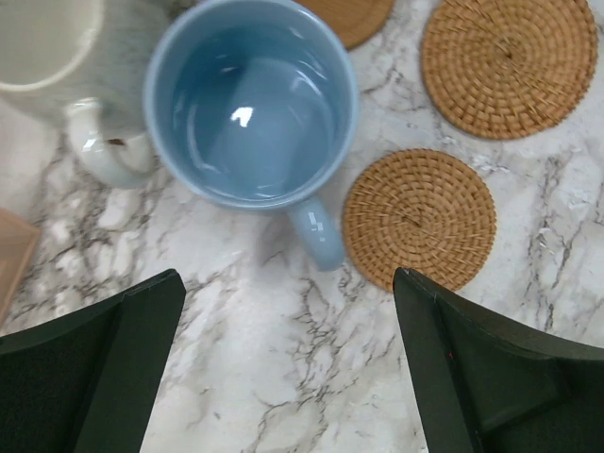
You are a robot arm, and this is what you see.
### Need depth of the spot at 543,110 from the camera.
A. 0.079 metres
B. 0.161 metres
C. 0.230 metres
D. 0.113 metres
C

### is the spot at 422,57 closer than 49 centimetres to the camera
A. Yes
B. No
A

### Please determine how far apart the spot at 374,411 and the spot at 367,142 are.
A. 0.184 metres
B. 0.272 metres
A

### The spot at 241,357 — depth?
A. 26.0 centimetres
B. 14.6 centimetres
A

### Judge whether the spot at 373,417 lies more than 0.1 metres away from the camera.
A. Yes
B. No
A

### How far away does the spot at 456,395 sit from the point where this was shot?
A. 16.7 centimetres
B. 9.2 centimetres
B

